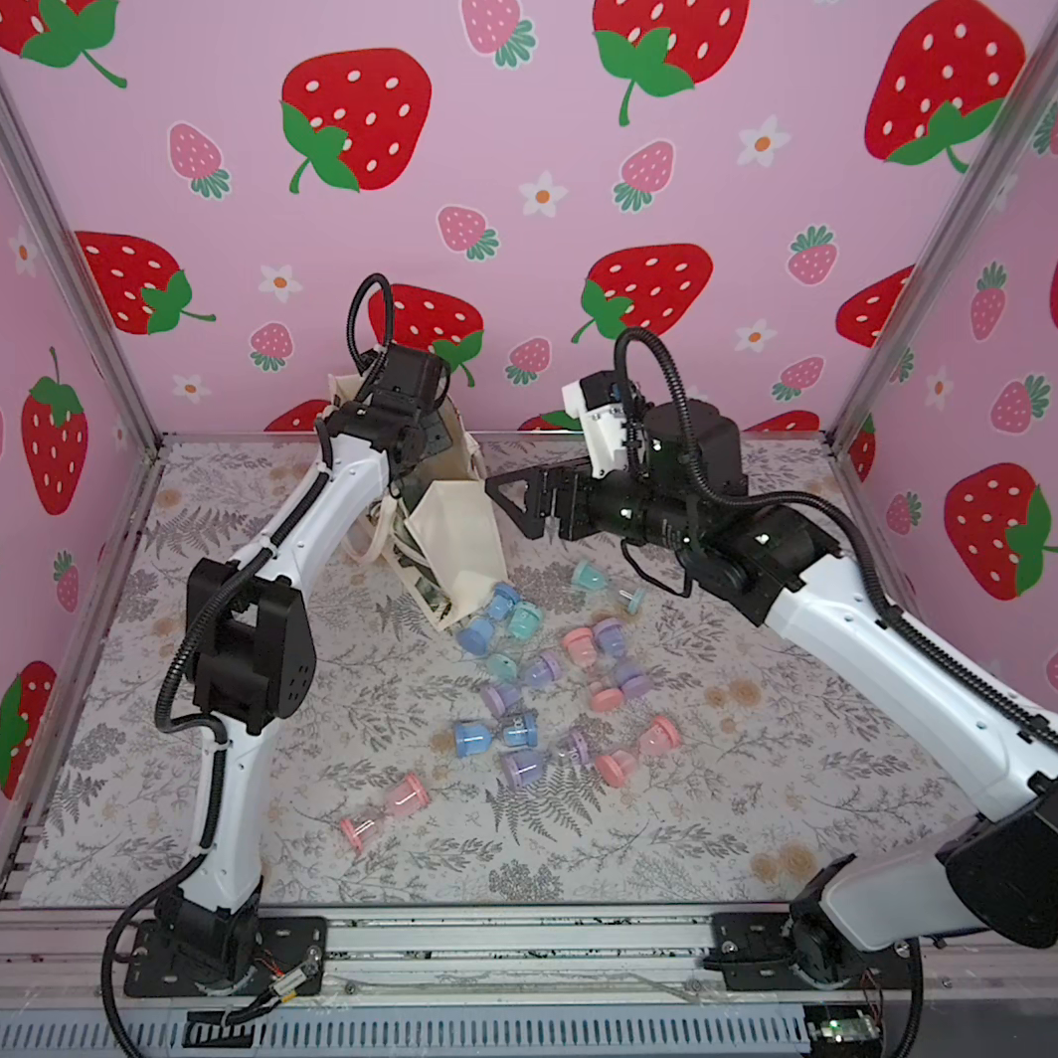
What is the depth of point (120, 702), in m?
0.940
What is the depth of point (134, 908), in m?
0.670
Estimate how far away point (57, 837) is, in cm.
83.6
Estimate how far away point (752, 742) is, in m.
0.904
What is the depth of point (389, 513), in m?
0.861
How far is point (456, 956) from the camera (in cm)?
76.8
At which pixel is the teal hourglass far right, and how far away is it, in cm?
(633, 604), 99.6 cm
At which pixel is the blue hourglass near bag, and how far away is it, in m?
(503, 599), 1.010 m
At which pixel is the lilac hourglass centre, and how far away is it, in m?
(522, 768), 0.847 m
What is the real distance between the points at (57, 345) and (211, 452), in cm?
29.2
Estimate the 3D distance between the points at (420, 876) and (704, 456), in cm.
57.3
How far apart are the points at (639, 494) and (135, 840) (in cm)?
69.0
